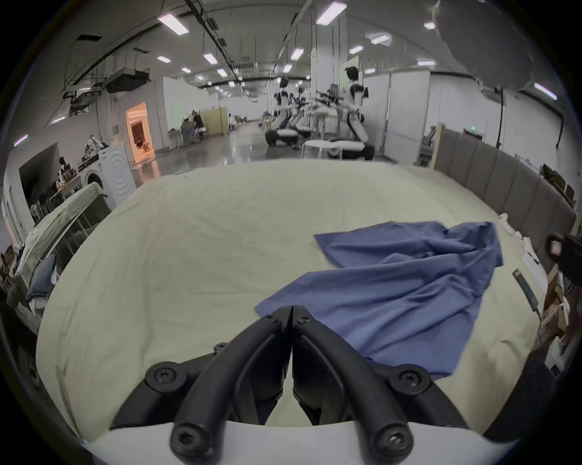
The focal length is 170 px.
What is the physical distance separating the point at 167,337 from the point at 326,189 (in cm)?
54.1

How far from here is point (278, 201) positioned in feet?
1.52

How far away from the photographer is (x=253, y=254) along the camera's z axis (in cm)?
30.2

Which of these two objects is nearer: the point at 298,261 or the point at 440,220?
the point at 298,261

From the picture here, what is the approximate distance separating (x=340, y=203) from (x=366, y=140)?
2.48 metres

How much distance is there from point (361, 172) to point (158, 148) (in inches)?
295.39

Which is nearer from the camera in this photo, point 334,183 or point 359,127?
point 334,183

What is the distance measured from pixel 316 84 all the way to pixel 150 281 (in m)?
6.38

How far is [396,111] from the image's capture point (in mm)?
2214

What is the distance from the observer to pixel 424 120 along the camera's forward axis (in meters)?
1.71

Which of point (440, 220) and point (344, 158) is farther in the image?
point (344, 158)

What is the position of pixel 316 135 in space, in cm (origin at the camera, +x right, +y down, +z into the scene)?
(72.1, -276.7, 430.9)

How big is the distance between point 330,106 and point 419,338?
297.7cm

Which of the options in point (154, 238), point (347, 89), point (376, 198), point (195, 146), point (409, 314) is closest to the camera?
point (409, 314)

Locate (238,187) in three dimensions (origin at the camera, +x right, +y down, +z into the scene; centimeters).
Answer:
(-18.1, -15.6, 55.4)

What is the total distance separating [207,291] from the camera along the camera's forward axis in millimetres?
238

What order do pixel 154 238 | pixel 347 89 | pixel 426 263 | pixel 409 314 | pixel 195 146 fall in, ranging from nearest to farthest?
pixel 409 314
pixel 426 263
pixel 154 238
pixel 347 89
pixel 195 146

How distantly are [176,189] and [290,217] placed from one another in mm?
528

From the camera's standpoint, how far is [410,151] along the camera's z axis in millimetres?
2228

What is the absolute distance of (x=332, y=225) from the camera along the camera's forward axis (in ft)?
1.22

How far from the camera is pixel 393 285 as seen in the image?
229 millimetres

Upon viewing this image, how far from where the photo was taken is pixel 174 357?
0.15m

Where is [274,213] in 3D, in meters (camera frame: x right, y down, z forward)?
(-0.040, -0.047, 0.410)
